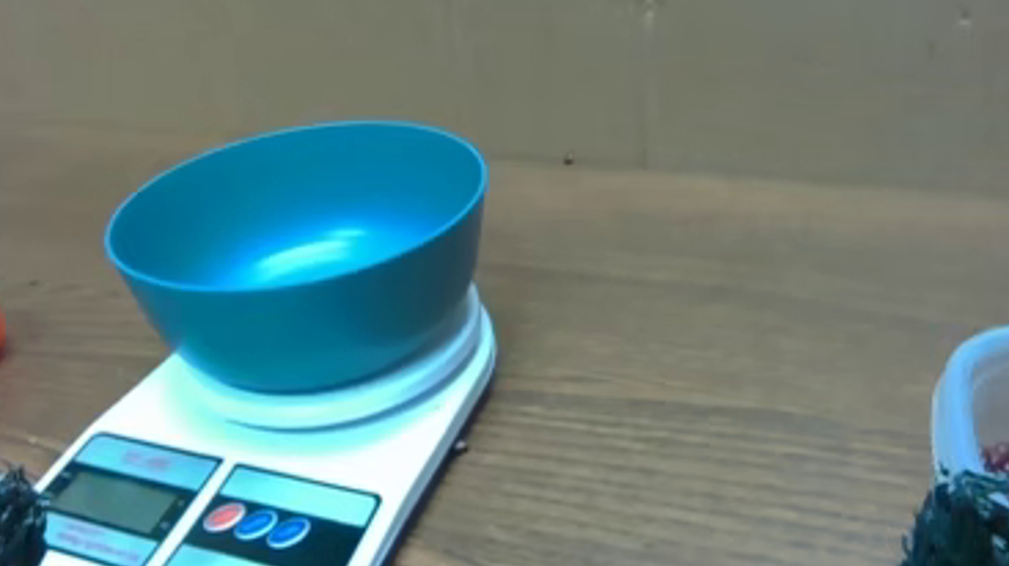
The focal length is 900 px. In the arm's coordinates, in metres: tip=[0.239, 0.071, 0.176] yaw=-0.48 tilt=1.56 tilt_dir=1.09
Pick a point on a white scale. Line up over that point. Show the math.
White scale: pixel (229, 493)
Where the gripper would land: below the image
Error right in the image ≈ -0.115 m
Error up in the image ≈ 0.194 m
Image right, in the arm's axes = (cos(yaw), sin(yaw)) = (cos(-0.48), sin(-0.48)) = (0.887, -0.462)
Image up, in the arm's axes = (-sin(yaw), cos(yaw)) = (0.462, 0.887)
Move = error right × image right + error up × image up = -0.115 × (0.887, -0.462) + 0.194 × (0.462, 0.887) = (-0.012, 0.225) m
New position = tip + move = (0.239, 0.071) + (-0.012, 0.225) = (0.227, 0.296) m
Length of the move = √((-0.012)² + 0.225²) = 0.225 m
Lined up before the move (within 0.02 m)? 0.225 ≥ 0.02, so no
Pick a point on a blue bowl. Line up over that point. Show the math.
Blue bowl: pixel (290, 245)
Where the gripper would land: below the image
Error right in the image ≈ -0.116 m
Error up in the image ≈ 0.343 m
Image right, in the arm's axes = (cos(yaw), sin(yaw)) = (cos(-0.48), sin(-0.48)) = (0.887, -0.462)
Image up, in the arm's axes = (-sin(yaw), cos(yaw)) = (0.462, 0.887)
Move = error right × image right + error up × image up = -0.116 × (0.887, -0.462) + 0.343 × (0.462, 0.887) = (0.056, 0.358) m
New position = tip + move = (0.239, 0.071) + (0.056, 0.358) = (0.295, 0.429) m
Length of the move = √(0.056² + 0.358²) = 0.362 m
Lined up before the move (within 0.02 m)? 0.362 ≥ 0.02, so no
